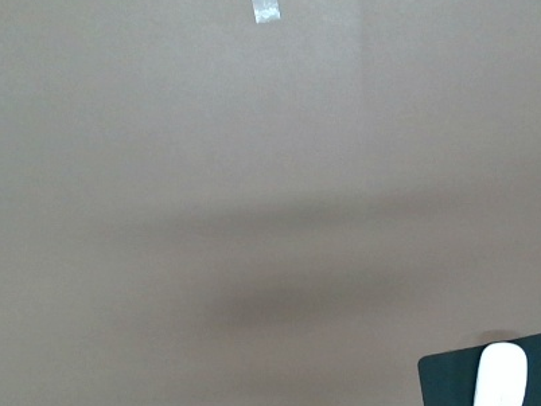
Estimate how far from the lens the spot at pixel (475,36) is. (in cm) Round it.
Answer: 52 centimeters.
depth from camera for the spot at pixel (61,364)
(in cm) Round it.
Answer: 62 centimeters.
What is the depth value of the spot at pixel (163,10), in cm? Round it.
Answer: 53 centimeters.
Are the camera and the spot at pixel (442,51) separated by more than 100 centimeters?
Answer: No.
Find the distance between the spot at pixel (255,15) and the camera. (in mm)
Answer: 530 millimeters.
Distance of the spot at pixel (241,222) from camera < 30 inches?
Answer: Yes.
